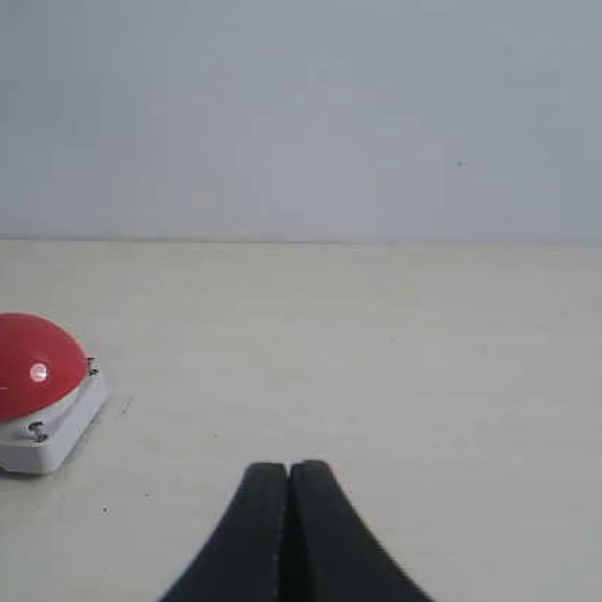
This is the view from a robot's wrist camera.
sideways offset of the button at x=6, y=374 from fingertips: Left by 15.1 centimetres
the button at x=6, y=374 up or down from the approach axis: Down
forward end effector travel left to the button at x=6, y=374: 26.2 centimetres
